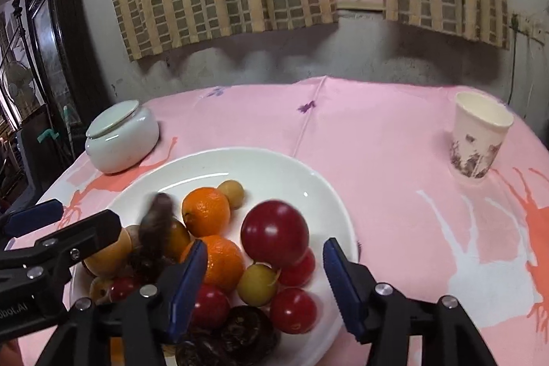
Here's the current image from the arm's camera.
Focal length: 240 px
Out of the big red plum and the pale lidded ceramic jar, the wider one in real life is the pale lidded ceramic jar.
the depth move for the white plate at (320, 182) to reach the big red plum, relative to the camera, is closer
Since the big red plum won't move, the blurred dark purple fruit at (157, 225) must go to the right in the image to meet it.
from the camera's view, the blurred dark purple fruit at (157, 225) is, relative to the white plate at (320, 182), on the left.
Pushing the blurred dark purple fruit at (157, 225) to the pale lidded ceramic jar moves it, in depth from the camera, farther
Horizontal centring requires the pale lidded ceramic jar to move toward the right.
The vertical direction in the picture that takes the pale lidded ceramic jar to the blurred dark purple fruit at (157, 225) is down.
